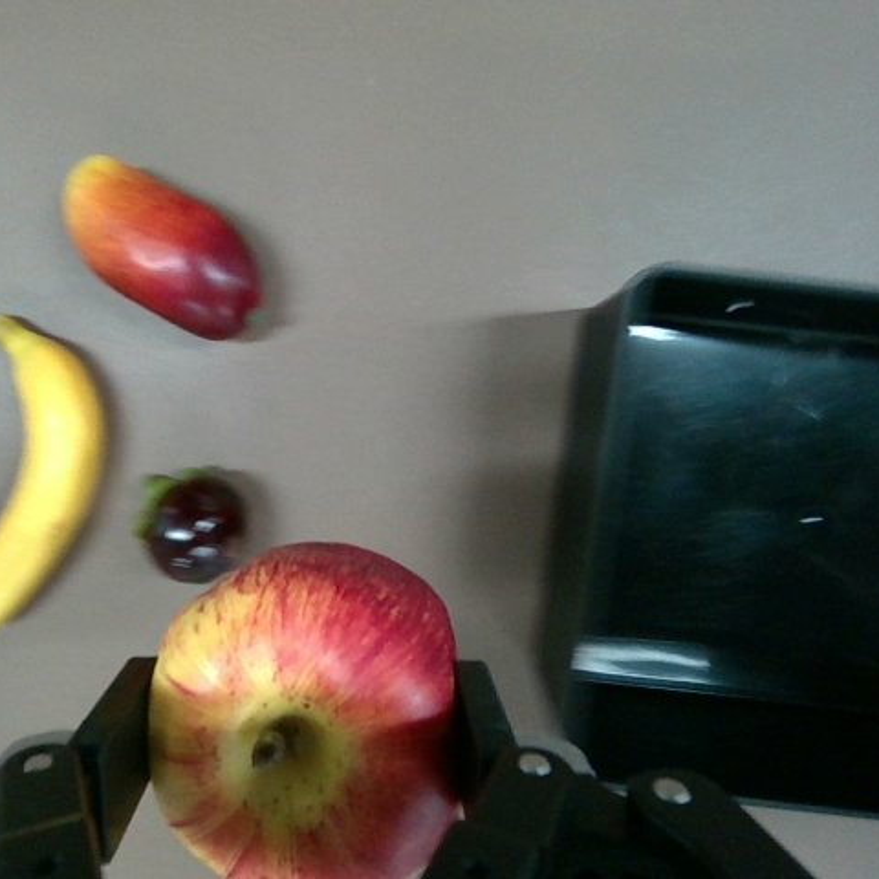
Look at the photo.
Would a right-to-left scan of this photo reach the banana before the dark round fruit near (x=195, y=530)? no
If the banana were stacked directly on top of the apple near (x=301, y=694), which way would the banana have to shift sideways in the image: left or right? right
To get the dark round fruit near (x=195, y=530) more centred, should the arm rotate the camera a bit left? yes
If the black box near (x=737, y=618) were pushed to the right in the image, would it end up nearer the photo's centre? no
Pushing the apple from its right side in the image, would it travel toward the middle or the edge of the photo? the edge
